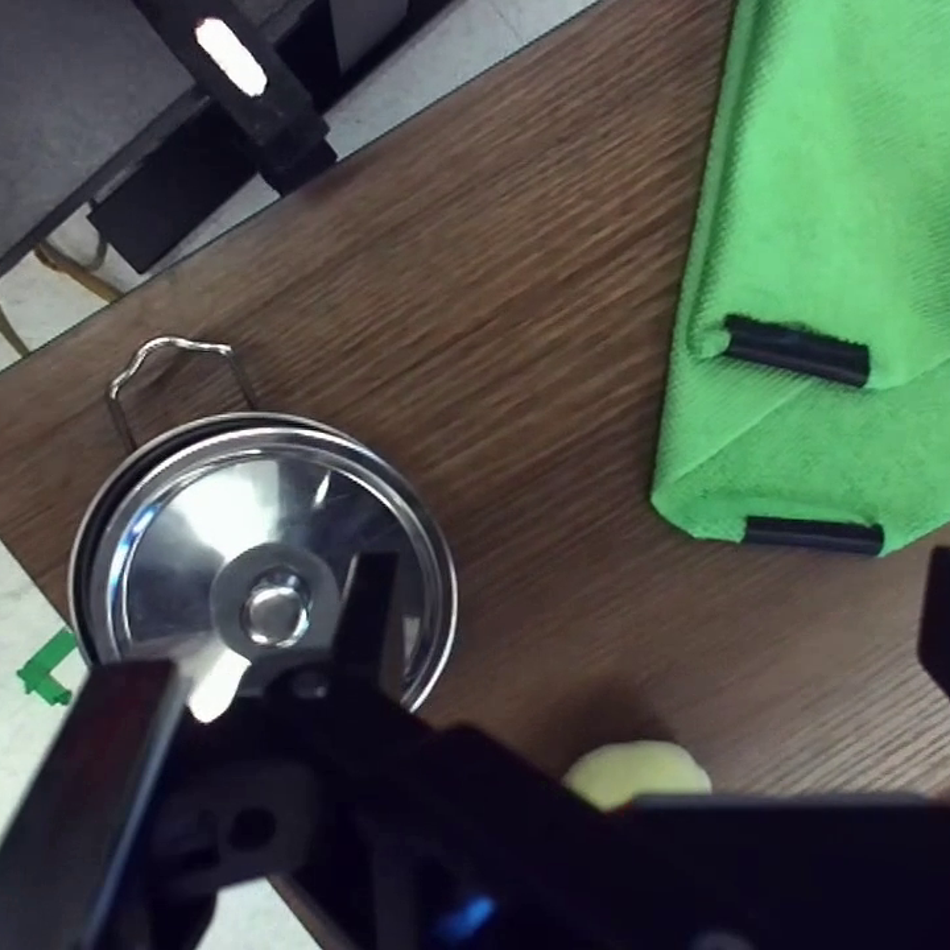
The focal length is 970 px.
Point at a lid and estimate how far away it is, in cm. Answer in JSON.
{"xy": [238, 512], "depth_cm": 26.0}
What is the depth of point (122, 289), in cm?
91.8
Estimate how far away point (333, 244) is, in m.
0.275
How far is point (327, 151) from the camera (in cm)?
28.4
